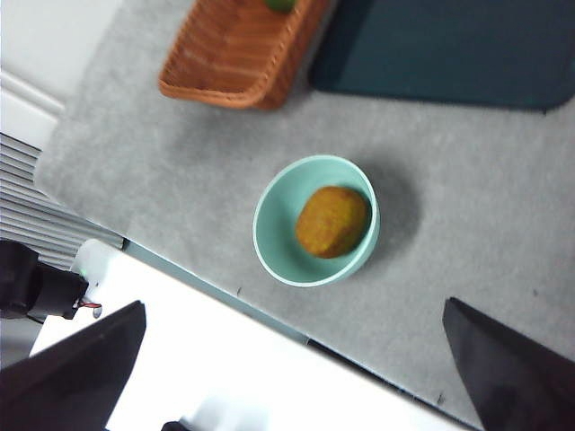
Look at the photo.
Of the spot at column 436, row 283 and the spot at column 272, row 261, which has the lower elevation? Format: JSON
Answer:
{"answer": "spot at column 436, row 283"}
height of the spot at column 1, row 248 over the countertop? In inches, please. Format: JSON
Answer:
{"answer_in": 5.2}
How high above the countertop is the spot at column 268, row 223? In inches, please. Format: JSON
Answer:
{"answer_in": 1.8}
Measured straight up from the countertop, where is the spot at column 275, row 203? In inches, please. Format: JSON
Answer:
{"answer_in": 1.8}
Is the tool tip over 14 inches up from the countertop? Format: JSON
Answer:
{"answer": false}
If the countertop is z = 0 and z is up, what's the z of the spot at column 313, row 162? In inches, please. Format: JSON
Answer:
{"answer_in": 2.1}
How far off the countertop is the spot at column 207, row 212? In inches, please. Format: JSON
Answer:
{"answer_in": 0.0}
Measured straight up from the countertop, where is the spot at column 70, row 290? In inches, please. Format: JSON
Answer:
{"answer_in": 1.2}
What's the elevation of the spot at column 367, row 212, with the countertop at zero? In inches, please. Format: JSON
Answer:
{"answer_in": 0.8}
